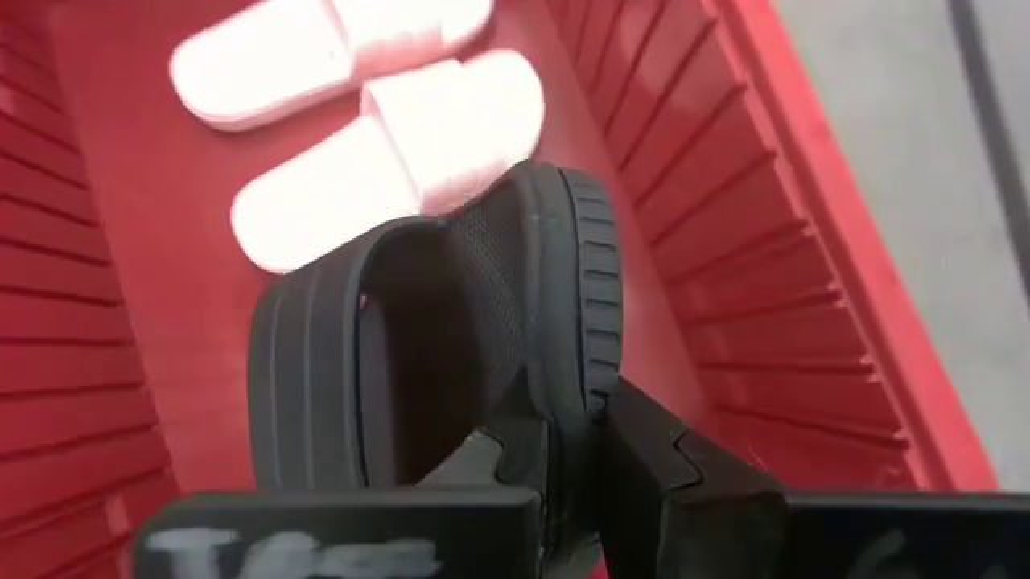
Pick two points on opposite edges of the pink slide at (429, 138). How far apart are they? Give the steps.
Physical span ≈ 24.3 cm
Opposite edges: (232, 213), (542, 96)
Apparent span = sqrt((542 - 232)^2 + (213 - 96)^2) = 331 px
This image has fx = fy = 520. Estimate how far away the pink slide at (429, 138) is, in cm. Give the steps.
Depth = focal length * physical span / apparent span = 520 * 24.3 / 331 = 38.2 cm
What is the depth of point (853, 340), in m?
0.21
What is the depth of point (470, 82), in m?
0.38
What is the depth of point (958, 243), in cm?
46.1
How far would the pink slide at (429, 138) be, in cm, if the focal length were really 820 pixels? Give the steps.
Depth = focal length * physical span / apparent span = 820 * 24.3 / 331 = 60.2 cm
